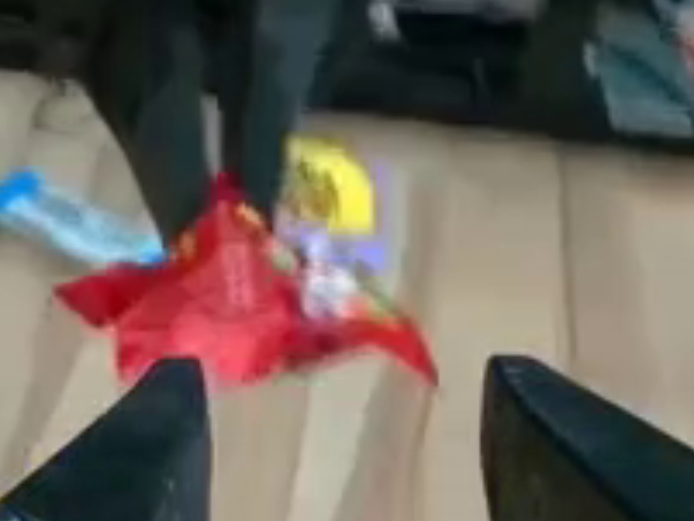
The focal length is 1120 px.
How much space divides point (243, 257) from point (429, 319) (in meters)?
0.259

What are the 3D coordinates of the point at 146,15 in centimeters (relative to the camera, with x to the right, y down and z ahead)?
(-4.1, -5.0, 22.8)

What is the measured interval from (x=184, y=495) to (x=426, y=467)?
315 millimetres

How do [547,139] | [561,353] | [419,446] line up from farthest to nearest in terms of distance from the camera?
[547,139], [561,353], [419,446]

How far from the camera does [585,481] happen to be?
3.31 inches

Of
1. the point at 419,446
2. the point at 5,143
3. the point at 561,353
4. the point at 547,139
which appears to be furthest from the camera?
the point at 547,139

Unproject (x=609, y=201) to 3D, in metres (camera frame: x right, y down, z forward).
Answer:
(0.122, -0.028, 0.538)

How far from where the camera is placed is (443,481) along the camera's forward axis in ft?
1.272

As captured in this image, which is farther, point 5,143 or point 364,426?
point 5,143

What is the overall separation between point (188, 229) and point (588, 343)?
0.886ft

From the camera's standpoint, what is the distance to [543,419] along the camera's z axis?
93 millimetres

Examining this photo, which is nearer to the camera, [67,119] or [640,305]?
[640,305]

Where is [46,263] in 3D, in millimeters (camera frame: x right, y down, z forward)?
(-124, 1, 458)

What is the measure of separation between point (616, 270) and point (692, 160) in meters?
0.114

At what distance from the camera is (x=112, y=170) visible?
51.8 cm

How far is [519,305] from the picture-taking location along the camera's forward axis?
470mm

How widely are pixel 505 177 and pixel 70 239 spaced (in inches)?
8.32

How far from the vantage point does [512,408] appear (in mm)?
99

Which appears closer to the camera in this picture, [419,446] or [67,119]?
[419,446]

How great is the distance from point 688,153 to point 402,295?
194 mm

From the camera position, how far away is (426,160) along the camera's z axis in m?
0.554

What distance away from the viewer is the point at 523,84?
22.55 inches

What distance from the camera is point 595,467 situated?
83mm
